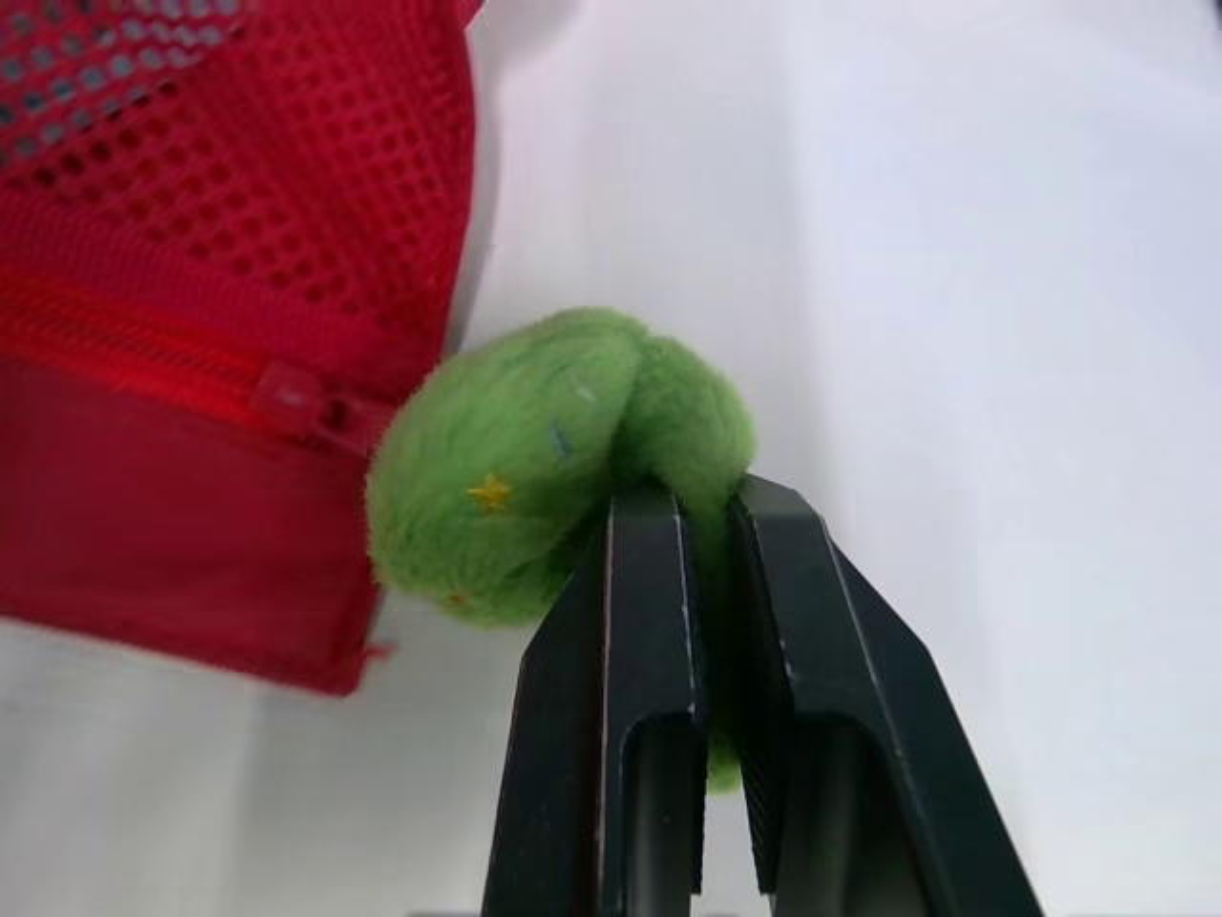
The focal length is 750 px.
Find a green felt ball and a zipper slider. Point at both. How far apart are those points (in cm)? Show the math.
Green felt ball: at (533, 459), depth ≈ 8.6 cm
Zipper slider: at (296, 404), depth ≈ 11.6 cm
Difference in the image plane ≈ 4.1 cm
Depth difference = 11.6 - 8.6 = 3.0 cm
Total distance = √(difference in the image plane² + depth difference²) = √(4.1² + 3.0²) = 5.1 cm
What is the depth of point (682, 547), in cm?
7.1
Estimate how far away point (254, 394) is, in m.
0.115
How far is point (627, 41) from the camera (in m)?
0.178
